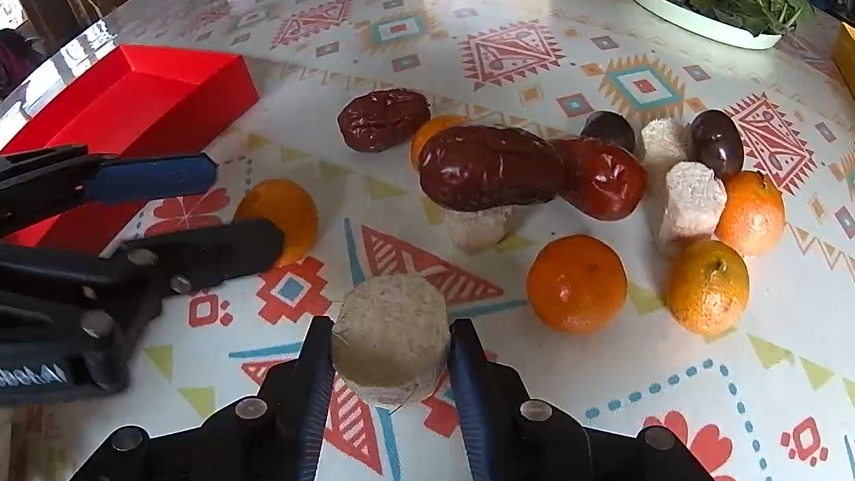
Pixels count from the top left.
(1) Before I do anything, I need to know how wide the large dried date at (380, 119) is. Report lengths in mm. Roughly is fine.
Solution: 28 mm
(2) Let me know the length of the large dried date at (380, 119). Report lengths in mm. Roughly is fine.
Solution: Roughly 43 mm at its longest.
